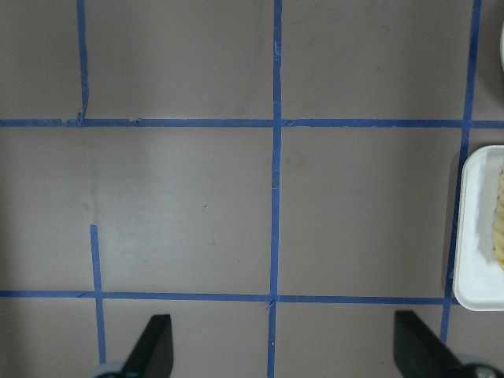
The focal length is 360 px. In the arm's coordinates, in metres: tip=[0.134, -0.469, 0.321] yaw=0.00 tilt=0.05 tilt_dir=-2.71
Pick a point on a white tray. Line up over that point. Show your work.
White tray: at (478, 279)
Where the gripper would land: (273, 205)
Offset right in the picture ≈ 0.275 m
Offset up in the picture ≈ -0.107 m
Picture right, in the arm's axes = (cos(yaw), sin(yaw)) = (cos(0.00), sin(0.00)) = (1.000, 0.000)
Picture up, in the arm's axes = (-sin(yaw), cos(yaw)) = (0.000, 1.000)
Move = offset right × picture right + offset up × picture up = 0.275 × (1.000, 0.000) + (-0.107) × (0.000, 1.000) = (0.275, -0.107) m
Target = tip + move = (0.134, -0.469) + (0.275, -0.107) = (0.409, -0.576) m
Distance to move = √(0.275² + (-0.107)²) = 0.295 m
Already lined up (within 0.02 m)? 0.295 ≥ 0.02, so no
